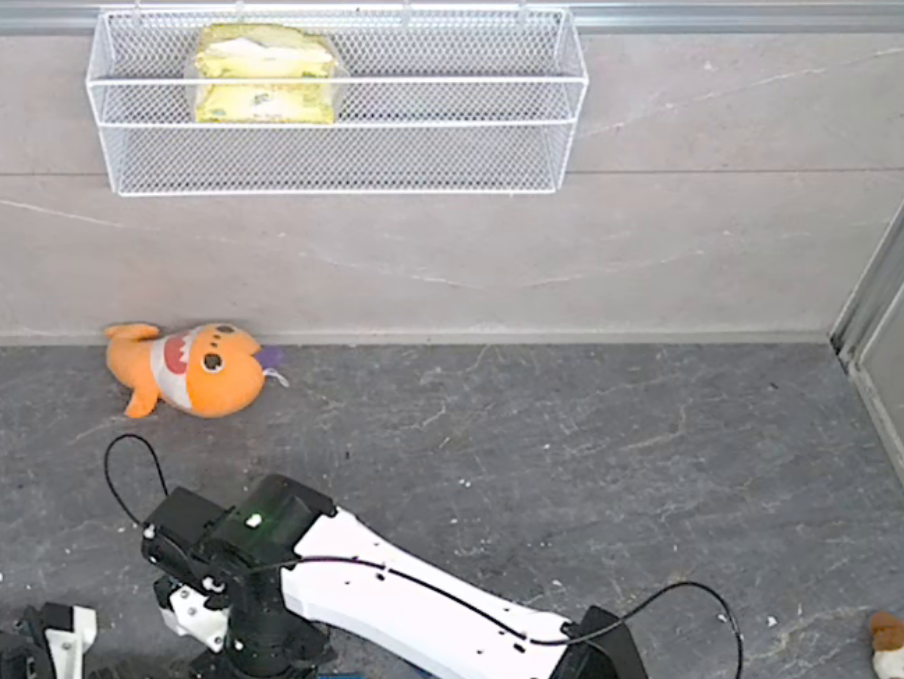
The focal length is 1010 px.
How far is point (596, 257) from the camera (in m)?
1.18
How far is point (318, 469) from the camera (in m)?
1.11
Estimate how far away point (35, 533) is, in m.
1.07
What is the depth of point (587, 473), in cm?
111.5
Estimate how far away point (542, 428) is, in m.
1.15
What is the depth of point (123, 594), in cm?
101.5
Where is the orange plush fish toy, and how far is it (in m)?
(213, 371), 1.084 m
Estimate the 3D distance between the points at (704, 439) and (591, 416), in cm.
12.7
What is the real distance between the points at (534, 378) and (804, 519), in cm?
32.8
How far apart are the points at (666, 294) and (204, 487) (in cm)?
59.9
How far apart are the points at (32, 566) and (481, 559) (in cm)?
45.9
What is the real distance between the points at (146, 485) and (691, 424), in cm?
61.7
